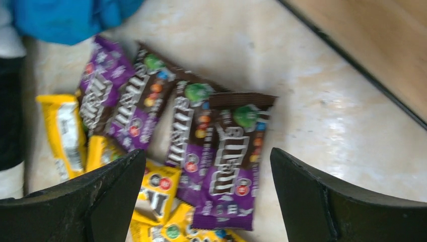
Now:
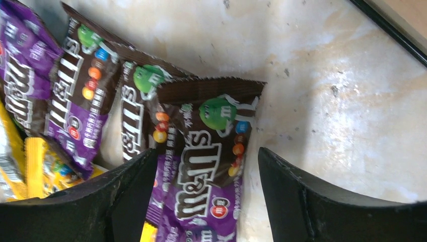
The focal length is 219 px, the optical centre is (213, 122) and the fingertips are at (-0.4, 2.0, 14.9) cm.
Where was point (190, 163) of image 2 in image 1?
[226, 149]
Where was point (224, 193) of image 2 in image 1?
[247, 174]
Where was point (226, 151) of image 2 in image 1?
[250, 142]
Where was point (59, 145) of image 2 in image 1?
[116, 142]
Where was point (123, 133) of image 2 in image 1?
[172, 132]
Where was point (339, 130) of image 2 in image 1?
[328, 131]
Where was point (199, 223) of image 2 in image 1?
[226, 199]
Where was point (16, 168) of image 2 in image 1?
[80, 159]
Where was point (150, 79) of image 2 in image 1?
[199, 92]
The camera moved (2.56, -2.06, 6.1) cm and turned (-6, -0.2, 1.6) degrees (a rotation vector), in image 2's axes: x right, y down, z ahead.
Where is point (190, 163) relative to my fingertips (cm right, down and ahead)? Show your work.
Match in image 1: (226, 149)
Lens distortion: small
With the camera's turn undone = (226, 149) rotated by (6, 0.2, -1.6) degrees = (227, 126)
Parallax in x = 227 - 190 = 37 px
Pixels from centre = 227 - 213 = 14 px
Depth = (focal length * move right - pixels from centre * move ahead) / parallax = (219 * 2.56 - 14 * 6.1) / 37 = (560.64 - 85.4) / 37 = 475.24 / 37 = 12.8 cm
Right of the camera = (x - centre x) * depth / focal length = (190 - 213) * 12.8 / 219 = -1.3 cm
Down from the camera = (y - centre y) * depth / focal length = (163 - 122) * 12.8 / 219 = 2.4 cm
From the fingertips = (right, down, depth) - fingertips = (-1.3, 2.4, 12.8) - (-0.4, 2.0, 14.9) = (-0.9, 0.4, -2.1) cm
Between the fingers? maybe
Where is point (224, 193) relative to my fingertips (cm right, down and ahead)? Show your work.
Match in image 1: (247, 174)
Lens distortion: small
With the camera's turn undone = (247, 174) rotated by (6, 0.2, -1.6) degrees = (248, 149)
Parallax in y = 149 - 193 = -44 px
Pixels from centre = 149 - 122 = 27 px
Depth = (focal length * move down - pixels from centre * move ahead) / parallax = (219 * (-2.06) - 27 * 6.1) / (-44) = (-451.14 - 164.7) / (-44) = -615.84 / (-44) = 14.0 cm
Right of the camera = (x - centre x) * depth / focal length = (224 - 213) * 14.0 / 219 = 0.7 cm
Down from the camera = (y - centre y) * depth / focal length = (193 - 122) * 14.0 / 219 = 4.5 cm
From the fingertips = (right, down, depth) - fingertips = (0.7, 4.5, 14.0) - (-0.4, 2.0, 14.9) = (1.1, 2.5, -0.9) cm
Between the fingers? yes
